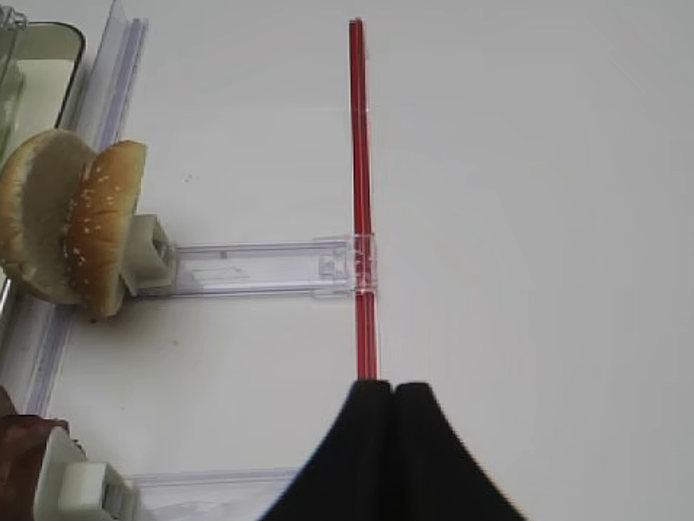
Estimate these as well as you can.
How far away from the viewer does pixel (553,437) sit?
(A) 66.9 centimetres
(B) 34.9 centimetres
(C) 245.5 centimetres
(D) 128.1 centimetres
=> (B)
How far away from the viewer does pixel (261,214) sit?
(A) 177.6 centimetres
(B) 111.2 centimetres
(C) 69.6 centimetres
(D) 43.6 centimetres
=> (D)
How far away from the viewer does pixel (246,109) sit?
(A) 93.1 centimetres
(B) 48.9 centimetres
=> (B)
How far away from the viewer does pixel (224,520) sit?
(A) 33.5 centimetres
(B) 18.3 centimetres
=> (A)
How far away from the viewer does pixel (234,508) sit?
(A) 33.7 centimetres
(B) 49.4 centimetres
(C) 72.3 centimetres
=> (A)
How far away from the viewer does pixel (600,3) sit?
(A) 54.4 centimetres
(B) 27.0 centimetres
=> (A)
